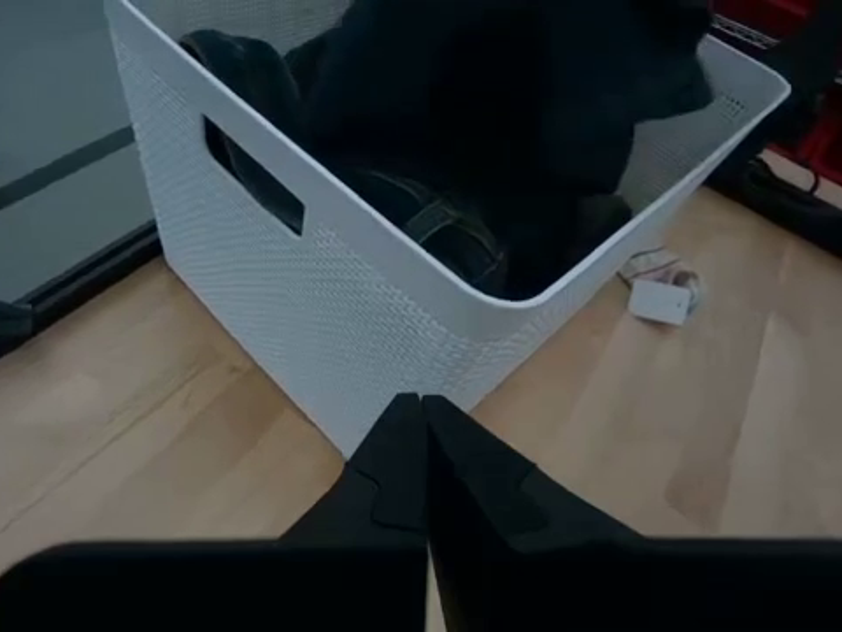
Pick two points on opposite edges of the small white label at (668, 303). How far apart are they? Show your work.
Real size ≈ 5.1 cm
Opposite edges: (632, 296), (688, 308)
Size in pixels = √((688 - 632)² + (308 - 296)²) = 57 px
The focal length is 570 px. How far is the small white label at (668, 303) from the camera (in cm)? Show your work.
Depth = focal length · real size / size in pixels = 570 · 5.1 / 57 = 51.0 cm
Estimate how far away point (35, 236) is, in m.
1.51
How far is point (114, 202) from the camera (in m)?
1.65
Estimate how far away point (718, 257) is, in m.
0.63
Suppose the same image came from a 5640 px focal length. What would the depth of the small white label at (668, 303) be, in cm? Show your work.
Depth = focal length · real size / size in pixels = 5640 · 5.1 / 57 = 504.6 cm
